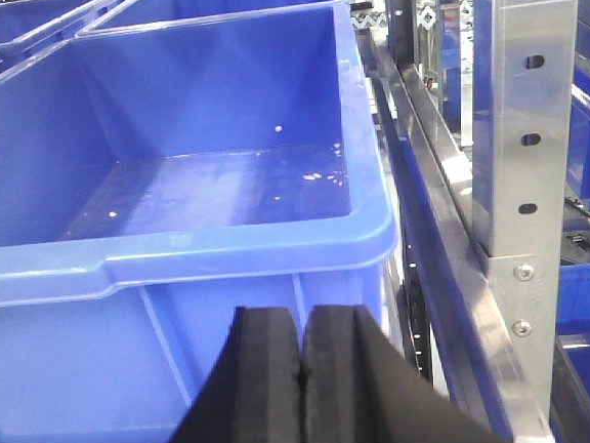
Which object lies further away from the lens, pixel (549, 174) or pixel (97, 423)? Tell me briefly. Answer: Pixel (549, 174) is further away.
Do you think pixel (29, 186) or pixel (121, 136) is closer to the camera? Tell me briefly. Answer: I'd say pixel (29, 186).
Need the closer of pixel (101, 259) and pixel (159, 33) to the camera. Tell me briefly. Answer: I'd say pixel (101, 259).
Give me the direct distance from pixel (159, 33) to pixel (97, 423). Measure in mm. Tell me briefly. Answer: Around 461 millimetres.
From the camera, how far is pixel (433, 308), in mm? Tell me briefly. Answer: That's 453 millimetres.
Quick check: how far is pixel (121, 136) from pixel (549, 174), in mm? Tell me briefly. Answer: Estimated: 523 millimetres.
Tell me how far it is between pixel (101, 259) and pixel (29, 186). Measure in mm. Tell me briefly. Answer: Roughly 350 millimetres.
